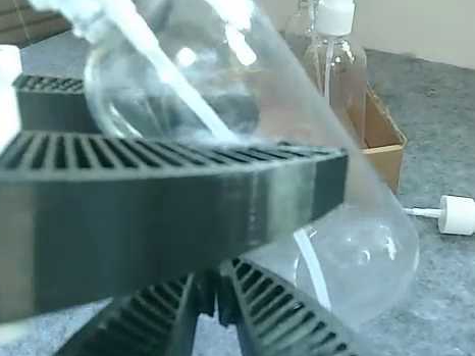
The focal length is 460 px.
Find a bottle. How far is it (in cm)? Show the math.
Pixel: (336, 59)
Edges: (306, 52), (364, 52)
Size in the image = 364 − 306 = 58 px
Actual size ≈ 3.7 cm
Distance from the camera = focal length × actual size ÷ size in the image = 460 × 3.7 ÷ 58 = 29.3 cm
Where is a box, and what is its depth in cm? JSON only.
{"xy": [383, 137], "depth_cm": 30.7}
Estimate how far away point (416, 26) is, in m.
0.460
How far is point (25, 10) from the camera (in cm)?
65.4
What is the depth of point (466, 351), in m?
0.215
